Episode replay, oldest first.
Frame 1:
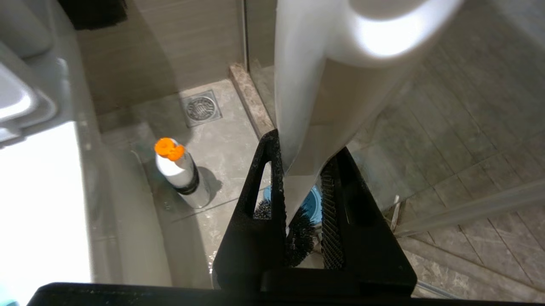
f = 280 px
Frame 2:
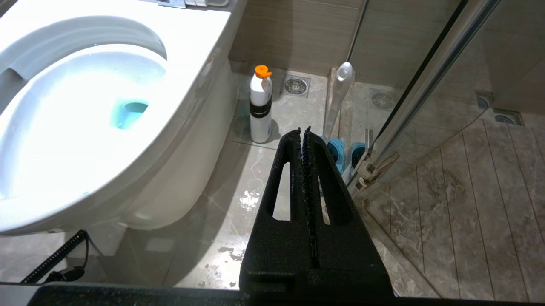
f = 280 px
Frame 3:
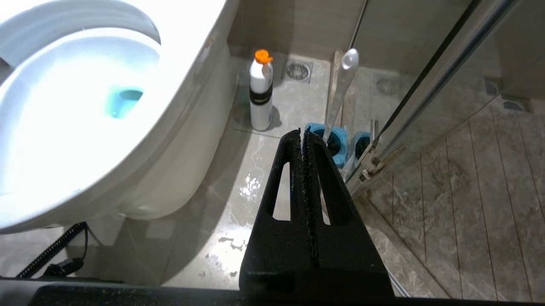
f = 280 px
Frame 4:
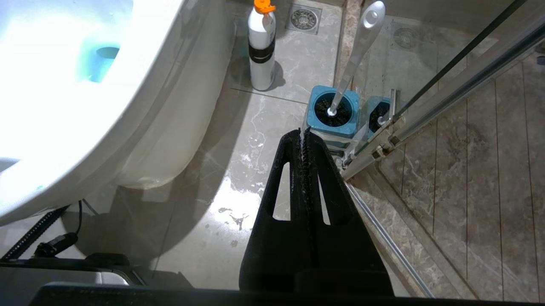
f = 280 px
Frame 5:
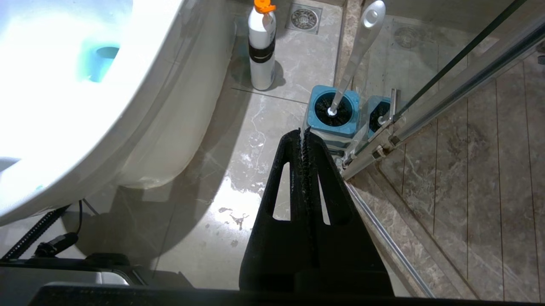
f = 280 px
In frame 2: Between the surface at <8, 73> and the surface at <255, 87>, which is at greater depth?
surface at <255, 87>

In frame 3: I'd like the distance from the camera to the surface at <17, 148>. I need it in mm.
449

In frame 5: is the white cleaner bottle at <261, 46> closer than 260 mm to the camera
no

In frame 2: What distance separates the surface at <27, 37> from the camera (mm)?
482

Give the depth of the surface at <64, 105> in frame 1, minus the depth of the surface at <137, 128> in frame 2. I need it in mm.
-95

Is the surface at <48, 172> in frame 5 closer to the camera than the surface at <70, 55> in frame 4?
yes

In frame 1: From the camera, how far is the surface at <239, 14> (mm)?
639

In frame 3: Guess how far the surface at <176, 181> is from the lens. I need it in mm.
636

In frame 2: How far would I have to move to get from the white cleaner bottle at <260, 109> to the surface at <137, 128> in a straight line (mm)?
381

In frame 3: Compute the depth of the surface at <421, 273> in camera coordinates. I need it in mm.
659

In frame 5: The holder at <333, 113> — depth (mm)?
560

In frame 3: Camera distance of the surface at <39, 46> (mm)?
496

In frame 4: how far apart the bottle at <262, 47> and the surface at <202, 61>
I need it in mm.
134

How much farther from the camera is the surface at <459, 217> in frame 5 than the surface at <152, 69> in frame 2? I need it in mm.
93

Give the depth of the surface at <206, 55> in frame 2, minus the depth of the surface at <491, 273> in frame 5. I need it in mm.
-150

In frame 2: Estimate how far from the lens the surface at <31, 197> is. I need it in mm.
321

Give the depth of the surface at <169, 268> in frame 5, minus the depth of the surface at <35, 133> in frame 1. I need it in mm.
343

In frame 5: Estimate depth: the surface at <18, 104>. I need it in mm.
431

